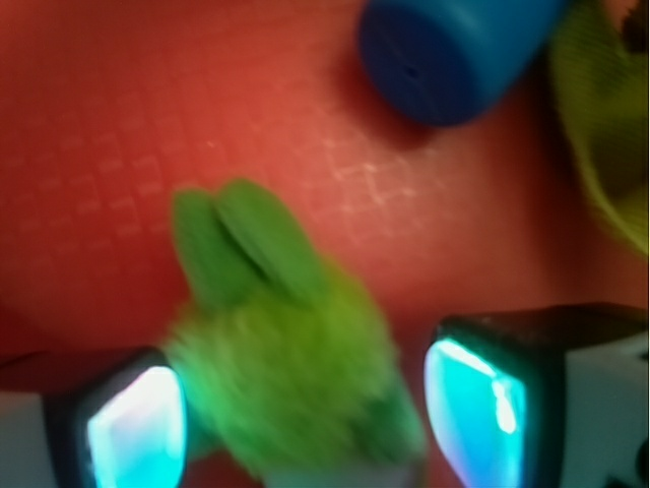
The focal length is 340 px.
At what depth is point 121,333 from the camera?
82 mm

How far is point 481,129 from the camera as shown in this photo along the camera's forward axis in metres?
0.088

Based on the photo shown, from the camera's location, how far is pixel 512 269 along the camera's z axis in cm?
9.0

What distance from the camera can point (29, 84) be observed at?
0.257 feet

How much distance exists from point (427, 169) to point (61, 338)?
0.104 metres

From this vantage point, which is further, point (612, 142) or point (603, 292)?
point (603, 292)

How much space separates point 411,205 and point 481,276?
0.027 metres

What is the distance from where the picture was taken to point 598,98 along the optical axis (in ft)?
0.242

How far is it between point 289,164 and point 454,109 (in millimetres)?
39

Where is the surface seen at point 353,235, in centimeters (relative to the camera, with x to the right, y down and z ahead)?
(1.2, -0.3, 8.6)

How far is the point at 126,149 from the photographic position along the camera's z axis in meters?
0.081

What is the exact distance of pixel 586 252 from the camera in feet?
0.302

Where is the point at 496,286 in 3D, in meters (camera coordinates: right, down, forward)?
(0.051, 0.010, 0.090)

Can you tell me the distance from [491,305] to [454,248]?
0.063 ft

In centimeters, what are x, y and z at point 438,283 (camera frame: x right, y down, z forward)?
(3.4, 0.9, 8.8)

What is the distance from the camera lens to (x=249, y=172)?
84mm

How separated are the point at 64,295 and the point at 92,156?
36 millimetres

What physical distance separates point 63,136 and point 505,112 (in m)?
0.116

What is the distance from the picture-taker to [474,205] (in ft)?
0.291
